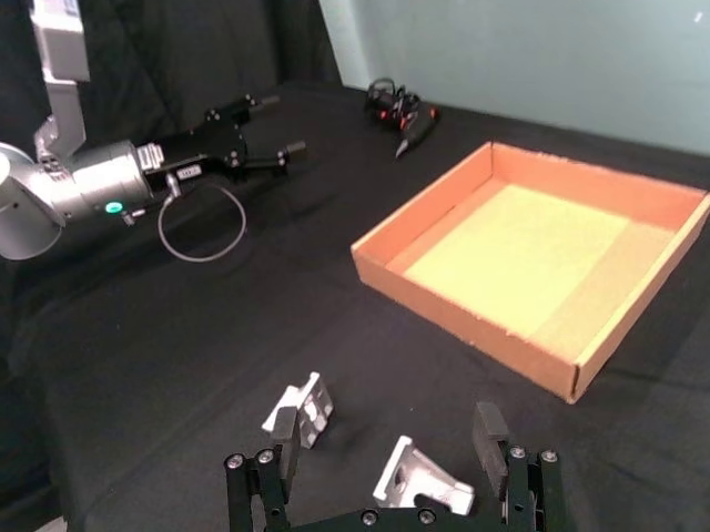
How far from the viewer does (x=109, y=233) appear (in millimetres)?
555

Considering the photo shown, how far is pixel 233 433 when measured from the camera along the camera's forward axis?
1.001 ft

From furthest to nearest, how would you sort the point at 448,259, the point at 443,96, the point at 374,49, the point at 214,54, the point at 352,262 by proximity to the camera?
the point at 374,49 → the point at 443,96 → the point at 214,54 → the point at 352,262 → the point at 448,259

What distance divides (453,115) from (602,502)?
1.671 feet

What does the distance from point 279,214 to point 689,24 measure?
621 mm

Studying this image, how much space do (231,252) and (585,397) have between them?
0.356 m

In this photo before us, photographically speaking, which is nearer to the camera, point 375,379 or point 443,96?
point 375,379

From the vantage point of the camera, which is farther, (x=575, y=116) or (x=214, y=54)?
(x=214, y=54)

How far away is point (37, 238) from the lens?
15.06 inches

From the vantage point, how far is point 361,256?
0.369 metres

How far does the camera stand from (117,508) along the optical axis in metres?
0.282

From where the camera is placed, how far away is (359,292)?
0.387 m

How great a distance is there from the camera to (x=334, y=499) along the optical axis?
0.844ft

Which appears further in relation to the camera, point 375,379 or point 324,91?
point 324,91

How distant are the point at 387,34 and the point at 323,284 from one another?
2.821 ft

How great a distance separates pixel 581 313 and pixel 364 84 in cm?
103.9

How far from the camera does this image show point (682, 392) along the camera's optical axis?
0.867 feet

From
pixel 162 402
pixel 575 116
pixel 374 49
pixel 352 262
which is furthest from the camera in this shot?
pixel 374 49

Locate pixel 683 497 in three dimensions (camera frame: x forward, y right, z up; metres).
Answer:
(0.224, 0.170, -0.119)

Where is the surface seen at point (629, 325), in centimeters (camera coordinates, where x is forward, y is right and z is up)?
(29.4, 18.7, -4.0)

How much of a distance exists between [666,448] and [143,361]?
1.252 ft

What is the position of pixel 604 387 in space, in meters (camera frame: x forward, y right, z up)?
(0.276, 0.159, -0.077)

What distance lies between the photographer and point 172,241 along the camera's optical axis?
51.3 centimetres
